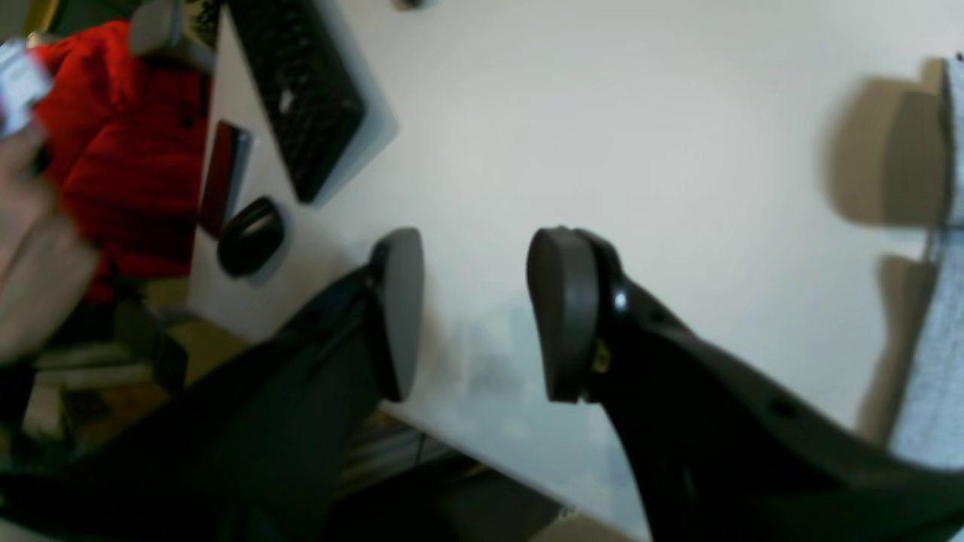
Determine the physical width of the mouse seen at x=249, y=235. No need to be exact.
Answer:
roughly 57 mm
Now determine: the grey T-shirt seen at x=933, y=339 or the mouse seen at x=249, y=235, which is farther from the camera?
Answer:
the mouse
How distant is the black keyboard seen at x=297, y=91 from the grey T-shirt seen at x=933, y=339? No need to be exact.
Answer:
roughly 464 mm
